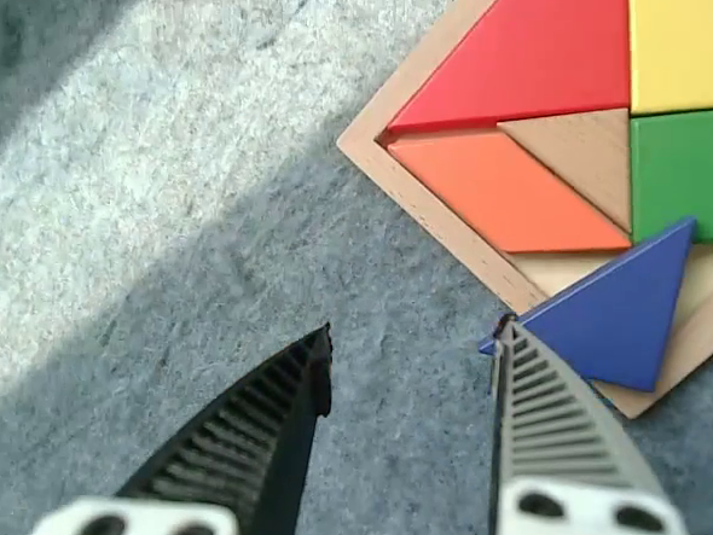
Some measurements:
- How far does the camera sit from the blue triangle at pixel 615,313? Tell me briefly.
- Approximately 5.7 inches.
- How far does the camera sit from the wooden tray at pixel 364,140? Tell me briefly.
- Approximately 6.7 inches.
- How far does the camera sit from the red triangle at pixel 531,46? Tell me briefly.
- Approximately 6.1 inches.
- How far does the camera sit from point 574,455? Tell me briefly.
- Approximately 3.3 inches.
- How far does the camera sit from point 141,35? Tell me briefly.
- Approximately 8.0 inches.
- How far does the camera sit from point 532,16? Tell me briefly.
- Approximately 6.1 inches.
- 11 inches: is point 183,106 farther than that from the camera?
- No
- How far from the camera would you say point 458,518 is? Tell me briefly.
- Roughly 6.9 inches from the viewpoint.
